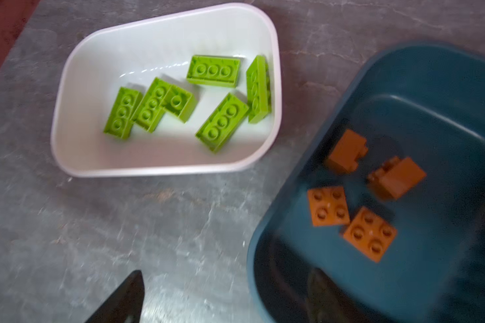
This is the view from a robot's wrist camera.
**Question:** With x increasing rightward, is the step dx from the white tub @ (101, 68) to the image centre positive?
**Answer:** yes

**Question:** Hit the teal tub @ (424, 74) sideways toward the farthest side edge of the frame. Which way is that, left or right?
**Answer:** left

